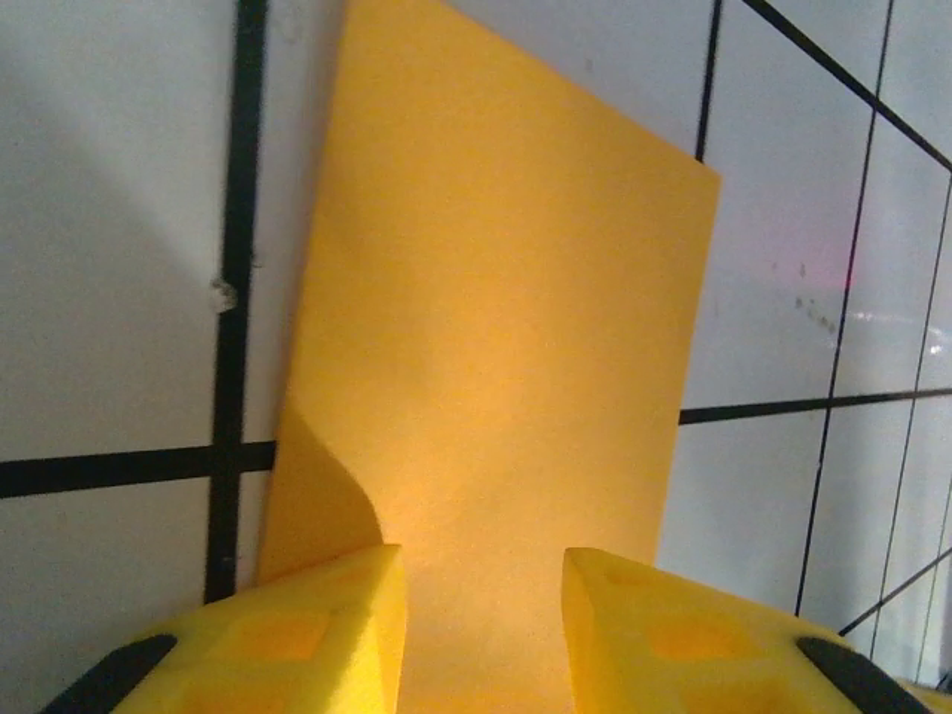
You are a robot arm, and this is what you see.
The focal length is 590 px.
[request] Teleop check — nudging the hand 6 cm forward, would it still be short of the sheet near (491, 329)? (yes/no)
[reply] no
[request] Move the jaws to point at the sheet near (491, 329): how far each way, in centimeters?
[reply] 0.2 cm right, 3.2 cm up
